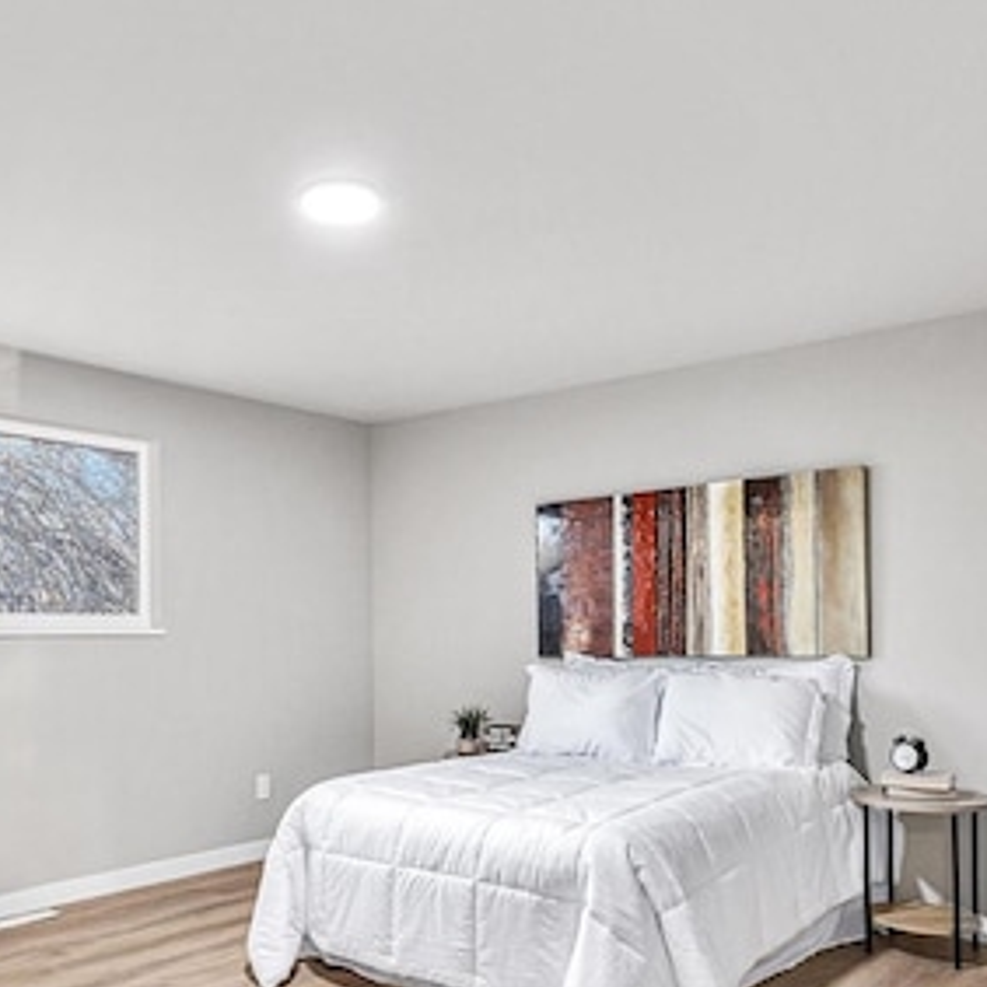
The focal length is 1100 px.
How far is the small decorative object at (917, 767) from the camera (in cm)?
401.4
